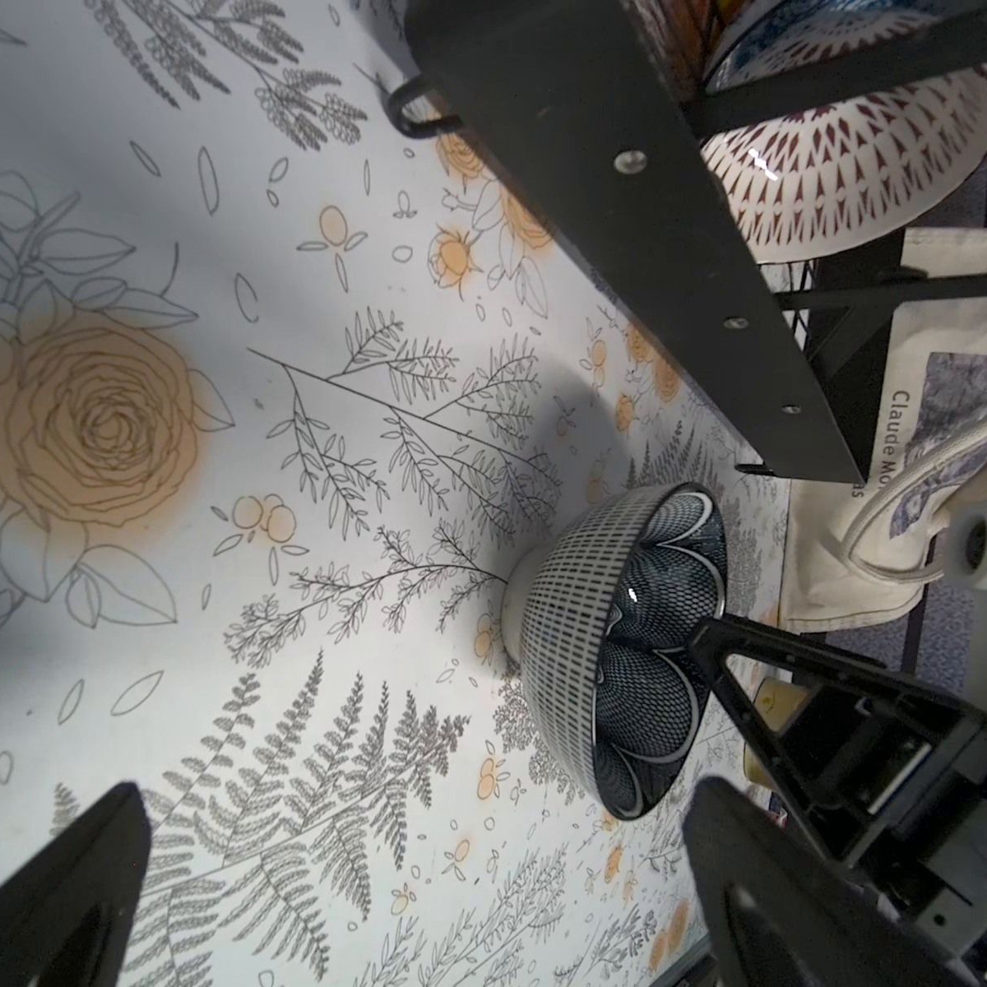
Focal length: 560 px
Prompt: Must the end effector translate rightward to align with the dark leafy-patterned bowl at (623, 651)?
a: No
b: Yes
Response: b

Prompt: Depth estimate for the dark leafy-patterned bowl at (623, 651), please.
a: 24.6 cm
b: 50.2 cm
Response: a

